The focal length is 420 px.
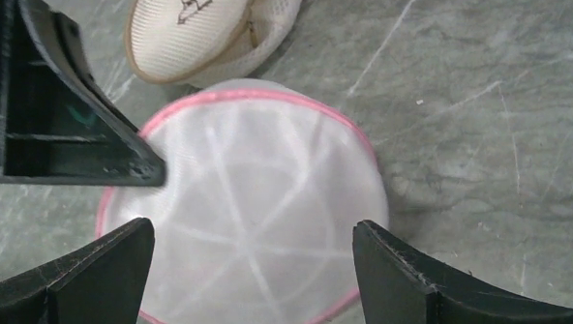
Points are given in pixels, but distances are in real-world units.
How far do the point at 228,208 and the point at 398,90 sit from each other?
0.14 meters

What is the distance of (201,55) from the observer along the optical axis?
1.139 ft

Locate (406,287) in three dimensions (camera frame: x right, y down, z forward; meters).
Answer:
(0.026, 0.027, 0.092)

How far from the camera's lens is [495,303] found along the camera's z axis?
7.3 centimetres

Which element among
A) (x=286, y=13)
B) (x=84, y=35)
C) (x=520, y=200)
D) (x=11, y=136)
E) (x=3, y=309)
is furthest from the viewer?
(x=84, y=35)

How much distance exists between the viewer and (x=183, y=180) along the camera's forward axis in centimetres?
21.6

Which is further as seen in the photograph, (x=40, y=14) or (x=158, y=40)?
(x=158, y=40)

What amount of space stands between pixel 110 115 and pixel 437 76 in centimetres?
20.0

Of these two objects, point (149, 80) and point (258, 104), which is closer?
point (258, 104)

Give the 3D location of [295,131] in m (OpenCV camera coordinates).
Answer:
(0.004, -0.016, 0.215)

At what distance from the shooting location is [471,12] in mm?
276

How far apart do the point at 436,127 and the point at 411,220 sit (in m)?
0.06

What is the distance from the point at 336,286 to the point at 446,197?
3.31 inches

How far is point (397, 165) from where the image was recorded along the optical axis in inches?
10.59

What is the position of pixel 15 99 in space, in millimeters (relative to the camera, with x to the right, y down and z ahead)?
(-137, -32, 206)

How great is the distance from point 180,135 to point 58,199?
1.048ft

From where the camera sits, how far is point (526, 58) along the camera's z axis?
0.25m

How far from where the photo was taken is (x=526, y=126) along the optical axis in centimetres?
23.8

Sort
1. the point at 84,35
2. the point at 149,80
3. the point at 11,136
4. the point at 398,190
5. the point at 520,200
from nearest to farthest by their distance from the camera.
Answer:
the point at 11,136
the point at 520,200
the point at 398,190
the point at 149,80
the point at 84,35

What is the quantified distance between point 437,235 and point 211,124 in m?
0.14

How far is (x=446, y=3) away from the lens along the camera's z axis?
287 millimetres

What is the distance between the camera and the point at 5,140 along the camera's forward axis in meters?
0.20

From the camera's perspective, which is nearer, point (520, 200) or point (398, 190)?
point (520, 200)
